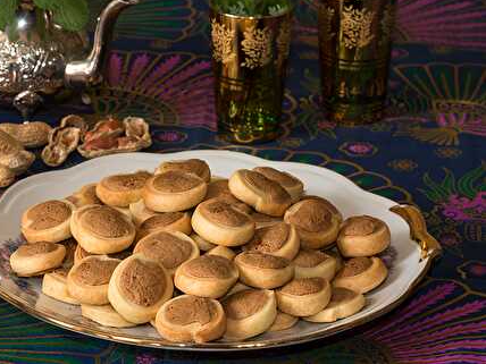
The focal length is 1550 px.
In the real world, how long is the round cookie @ (191, 320)? A rough figure will do.

Estimated 0.04 metres.

Sanity check: how long is the stack of cookies @ (201, 251) really? A rough figure will do.

0.20 metres.

Which of the round cookie @ (191, 320) or the white ceramic platter @ (58, 185) is the shorter distance from the camera?

Looks like the round cookie.

Any idea how far the white ceramic platter @ (58, 185) is from the stack of cookies @ (201, 251)? A rough figure will do.

Approximately 0.15 metres.

